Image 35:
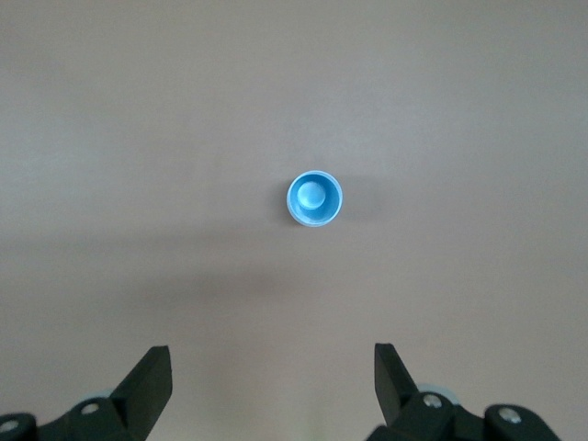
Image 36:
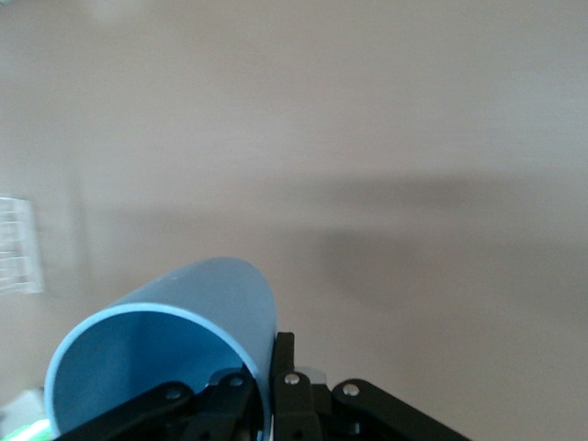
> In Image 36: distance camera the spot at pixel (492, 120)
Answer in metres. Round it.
0.31 m
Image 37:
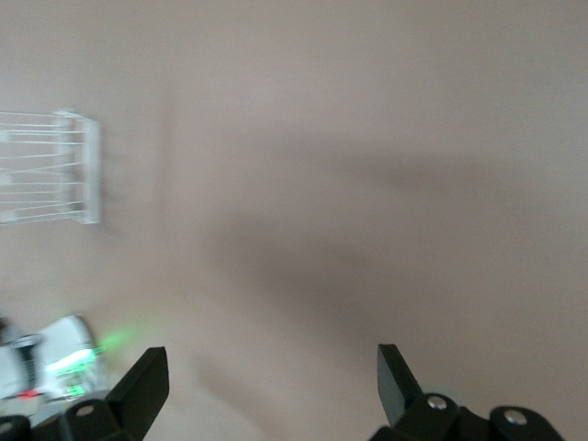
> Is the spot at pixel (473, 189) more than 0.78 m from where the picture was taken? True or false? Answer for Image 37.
False
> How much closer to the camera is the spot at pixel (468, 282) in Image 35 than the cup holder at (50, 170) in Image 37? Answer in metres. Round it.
0.23 m
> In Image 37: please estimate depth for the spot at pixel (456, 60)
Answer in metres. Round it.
0.36 m
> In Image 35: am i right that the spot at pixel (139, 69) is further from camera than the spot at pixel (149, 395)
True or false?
True
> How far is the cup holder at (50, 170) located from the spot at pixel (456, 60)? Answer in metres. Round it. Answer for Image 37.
0.91 m
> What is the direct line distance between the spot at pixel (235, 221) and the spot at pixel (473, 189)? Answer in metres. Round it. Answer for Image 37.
0.34 m
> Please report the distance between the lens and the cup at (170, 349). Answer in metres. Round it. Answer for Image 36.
0.18 m
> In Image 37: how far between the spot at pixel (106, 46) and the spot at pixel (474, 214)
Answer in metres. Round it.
0.71 m
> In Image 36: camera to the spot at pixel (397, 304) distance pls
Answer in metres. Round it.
0.39 m
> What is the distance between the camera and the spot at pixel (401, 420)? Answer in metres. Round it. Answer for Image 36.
0.09 m
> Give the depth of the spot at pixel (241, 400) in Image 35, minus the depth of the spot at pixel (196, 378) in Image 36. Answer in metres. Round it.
0.48 m
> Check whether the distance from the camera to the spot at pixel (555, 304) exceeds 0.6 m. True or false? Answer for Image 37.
False
